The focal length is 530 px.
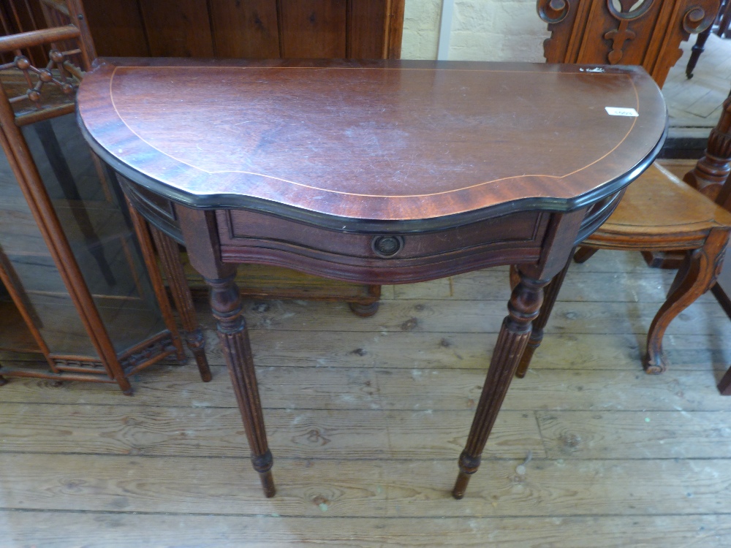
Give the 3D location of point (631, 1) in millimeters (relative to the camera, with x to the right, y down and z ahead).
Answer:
(688, -707, 1381)

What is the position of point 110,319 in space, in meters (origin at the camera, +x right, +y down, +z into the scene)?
(-0.66, 0.12, 1.39)

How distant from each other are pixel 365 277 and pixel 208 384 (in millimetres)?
905

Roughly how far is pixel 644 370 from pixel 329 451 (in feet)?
3.22

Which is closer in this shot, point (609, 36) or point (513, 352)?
point (513, 352)

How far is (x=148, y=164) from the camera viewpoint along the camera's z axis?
2.57 ft

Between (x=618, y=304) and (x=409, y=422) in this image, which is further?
(x=618, y=304)

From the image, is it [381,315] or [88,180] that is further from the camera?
[381,315]

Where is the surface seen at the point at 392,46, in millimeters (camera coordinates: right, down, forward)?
(71, -587, 1373)

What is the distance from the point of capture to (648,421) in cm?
147

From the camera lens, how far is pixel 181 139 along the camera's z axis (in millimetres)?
853

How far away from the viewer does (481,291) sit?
6.18ft

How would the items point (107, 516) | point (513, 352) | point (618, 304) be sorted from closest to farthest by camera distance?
point (513, 352) → point (107, 516) → point (618, 304)

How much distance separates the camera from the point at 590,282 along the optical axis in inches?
75.7

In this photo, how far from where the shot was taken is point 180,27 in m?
1.45

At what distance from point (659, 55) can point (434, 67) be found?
2.23 feet

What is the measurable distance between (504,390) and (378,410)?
517mm

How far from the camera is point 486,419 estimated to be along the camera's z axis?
110 cm

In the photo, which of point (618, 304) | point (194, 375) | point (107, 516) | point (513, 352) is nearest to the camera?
point (513, 352)

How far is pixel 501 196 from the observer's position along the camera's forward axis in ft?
2.46

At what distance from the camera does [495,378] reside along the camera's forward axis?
3.35 ft

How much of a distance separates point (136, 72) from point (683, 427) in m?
1.62

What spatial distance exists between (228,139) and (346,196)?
256mm
